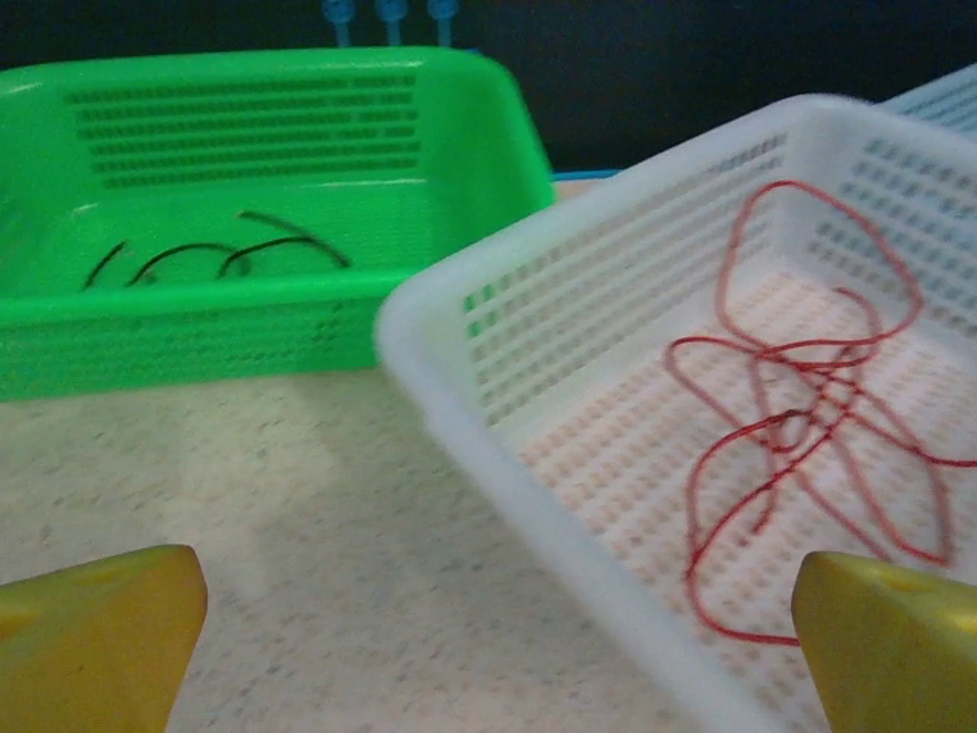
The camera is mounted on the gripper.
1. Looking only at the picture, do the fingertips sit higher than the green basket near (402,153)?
no
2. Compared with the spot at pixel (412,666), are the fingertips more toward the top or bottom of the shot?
top
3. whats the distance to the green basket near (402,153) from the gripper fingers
42.9cm
